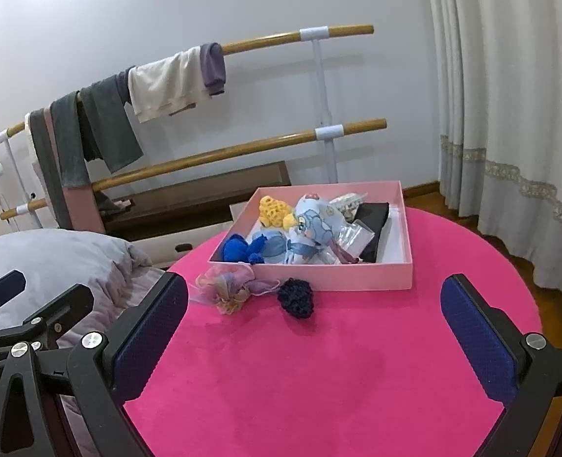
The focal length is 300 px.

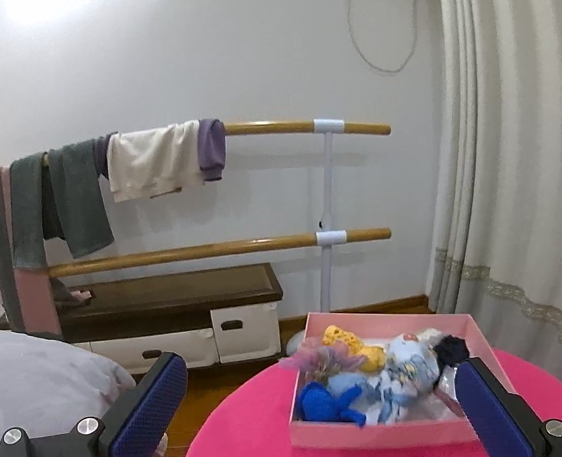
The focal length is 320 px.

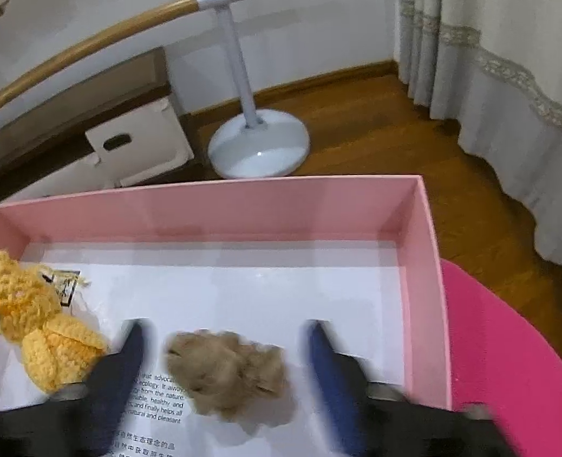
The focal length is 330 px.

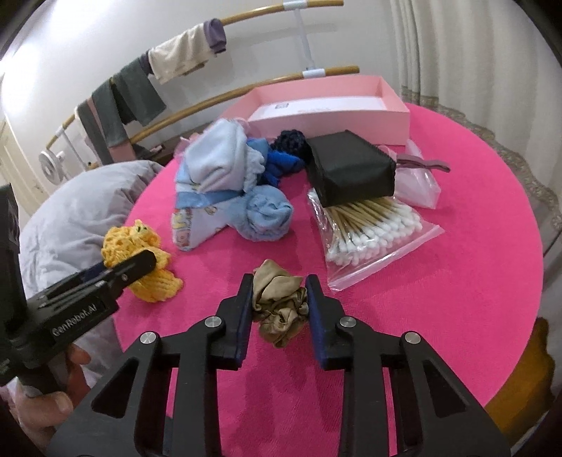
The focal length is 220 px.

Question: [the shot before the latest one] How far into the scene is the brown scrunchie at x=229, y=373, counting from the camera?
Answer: 127 mm

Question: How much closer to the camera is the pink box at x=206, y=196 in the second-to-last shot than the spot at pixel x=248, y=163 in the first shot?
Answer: 1554 mm

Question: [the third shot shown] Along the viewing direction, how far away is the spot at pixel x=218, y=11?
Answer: 820 mm

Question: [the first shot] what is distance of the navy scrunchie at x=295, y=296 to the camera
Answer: 369 mm

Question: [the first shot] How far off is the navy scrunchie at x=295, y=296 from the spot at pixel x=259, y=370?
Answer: 102 mm

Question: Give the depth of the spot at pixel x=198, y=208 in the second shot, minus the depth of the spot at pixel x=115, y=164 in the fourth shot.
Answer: 913 mm

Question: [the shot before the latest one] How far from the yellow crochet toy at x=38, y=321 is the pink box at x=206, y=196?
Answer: 118 mm

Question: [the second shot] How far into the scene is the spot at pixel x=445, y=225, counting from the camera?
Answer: 1653 mm

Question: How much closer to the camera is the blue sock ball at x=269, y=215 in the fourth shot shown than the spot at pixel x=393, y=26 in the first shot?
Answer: 1215 mm

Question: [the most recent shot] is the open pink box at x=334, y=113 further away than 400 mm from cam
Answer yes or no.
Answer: no

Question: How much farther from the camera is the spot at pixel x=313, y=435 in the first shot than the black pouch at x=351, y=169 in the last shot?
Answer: 110 mm

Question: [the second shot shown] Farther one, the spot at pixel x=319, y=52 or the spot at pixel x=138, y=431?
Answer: the spot at pixel x=319, y=52

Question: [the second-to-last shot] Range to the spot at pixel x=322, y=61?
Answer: 1437 mm

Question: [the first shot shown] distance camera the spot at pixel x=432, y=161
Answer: 1878 mm

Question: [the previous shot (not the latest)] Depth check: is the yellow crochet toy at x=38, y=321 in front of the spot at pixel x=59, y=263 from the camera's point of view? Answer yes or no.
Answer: yes

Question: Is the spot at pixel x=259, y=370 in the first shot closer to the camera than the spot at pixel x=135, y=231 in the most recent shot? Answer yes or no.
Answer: no

